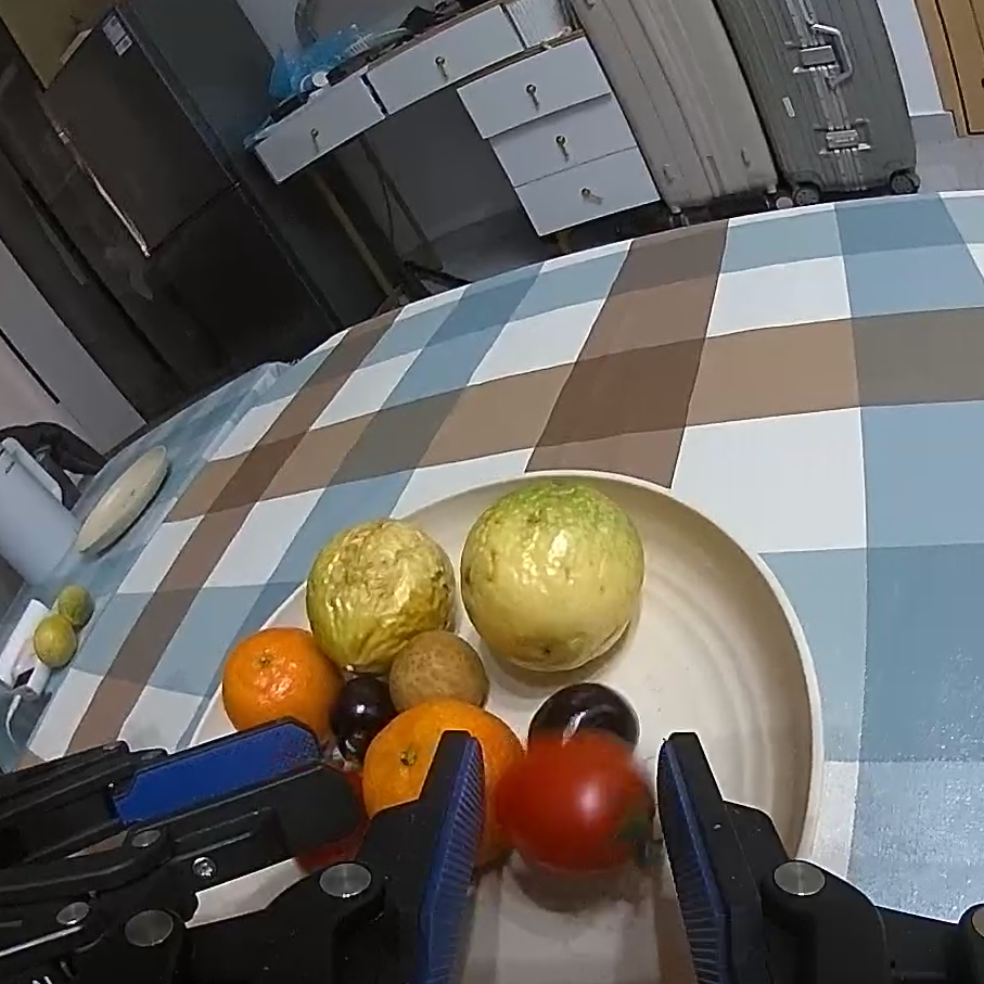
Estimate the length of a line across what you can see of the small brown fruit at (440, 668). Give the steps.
Actual size ~ 2.6 cm
Edges: (390, 672), (483, 666)
Size in pixels = sqrt((483 - 390)**2 + (672 - 666)**2) = 93 px
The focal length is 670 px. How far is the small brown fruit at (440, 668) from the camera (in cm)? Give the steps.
Depth = focal length * actual size / size in pixels = 670 * 2.6 / 93 = 18.7 cm
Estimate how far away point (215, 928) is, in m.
0.069
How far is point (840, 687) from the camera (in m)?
0.154
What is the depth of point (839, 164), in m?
1.296
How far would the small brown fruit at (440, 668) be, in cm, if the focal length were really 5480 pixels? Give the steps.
Depth = focal length * actual size / size in pixels = 5480 * 2.6 / 93 = 153.2 cm
